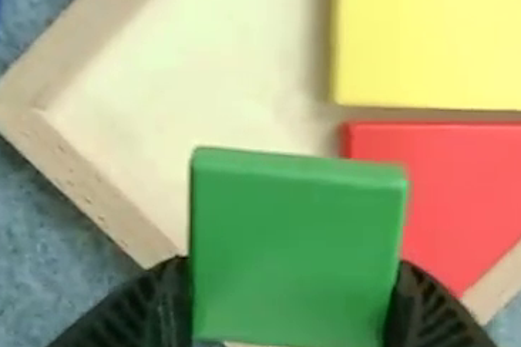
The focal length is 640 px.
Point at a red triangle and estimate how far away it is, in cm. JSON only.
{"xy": [500, 187], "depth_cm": 15.2}
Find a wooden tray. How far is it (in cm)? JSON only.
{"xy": [74, 165], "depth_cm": 14.5}
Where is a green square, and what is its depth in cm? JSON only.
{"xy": [296, 245], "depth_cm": 10.9}
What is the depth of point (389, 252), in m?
0.108
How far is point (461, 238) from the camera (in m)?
0.152
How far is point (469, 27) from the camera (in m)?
0.147
